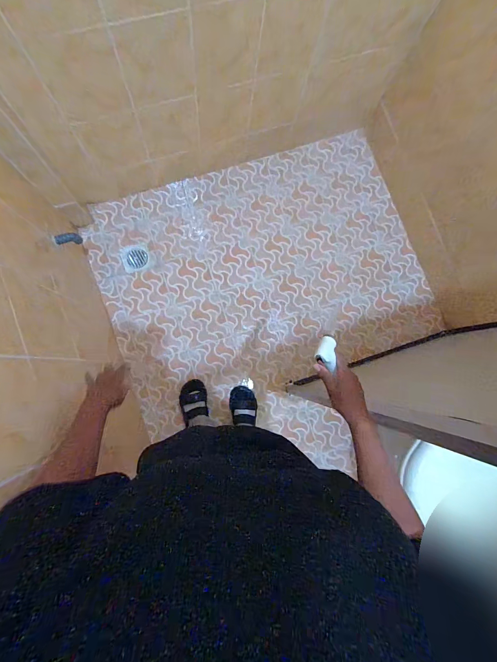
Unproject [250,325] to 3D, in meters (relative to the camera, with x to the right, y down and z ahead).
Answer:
(0.009, -0.022, 1.356)

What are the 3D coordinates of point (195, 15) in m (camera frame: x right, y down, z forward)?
(-0.131, -0.775, 0.788)

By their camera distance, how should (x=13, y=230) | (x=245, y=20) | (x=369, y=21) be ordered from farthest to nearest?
1. (x=369, y=21)
2. (x=245, y=20)
3. (x=13, y=230)

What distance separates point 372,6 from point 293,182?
60.1 centimetres

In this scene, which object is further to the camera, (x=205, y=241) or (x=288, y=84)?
(x=205, y=241)

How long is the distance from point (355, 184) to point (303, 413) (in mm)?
1056

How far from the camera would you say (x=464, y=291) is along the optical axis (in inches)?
50.82

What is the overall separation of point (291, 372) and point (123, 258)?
0.848m

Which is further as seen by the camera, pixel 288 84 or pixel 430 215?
pixel 430 215

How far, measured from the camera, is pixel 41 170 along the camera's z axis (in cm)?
104.6

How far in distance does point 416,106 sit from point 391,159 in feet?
0.691

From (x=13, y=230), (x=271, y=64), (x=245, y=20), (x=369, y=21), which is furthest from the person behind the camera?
(x=369, y=21)

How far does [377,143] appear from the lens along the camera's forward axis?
4.630 feet

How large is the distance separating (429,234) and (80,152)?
1.395 meters

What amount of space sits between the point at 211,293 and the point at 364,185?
2.829 ft

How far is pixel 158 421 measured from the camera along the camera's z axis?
1228mm

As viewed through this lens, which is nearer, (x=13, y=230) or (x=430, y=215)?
(x=13, y=230)

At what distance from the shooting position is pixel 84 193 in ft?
4.007

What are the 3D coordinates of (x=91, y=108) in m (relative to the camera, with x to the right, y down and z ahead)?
(-0.468, -0.662, 0.955)

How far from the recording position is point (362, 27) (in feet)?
3.746

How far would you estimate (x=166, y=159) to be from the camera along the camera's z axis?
4.113 feet

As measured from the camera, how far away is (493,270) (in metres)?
1.155

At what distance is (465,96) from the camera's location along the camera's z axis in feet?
3.535
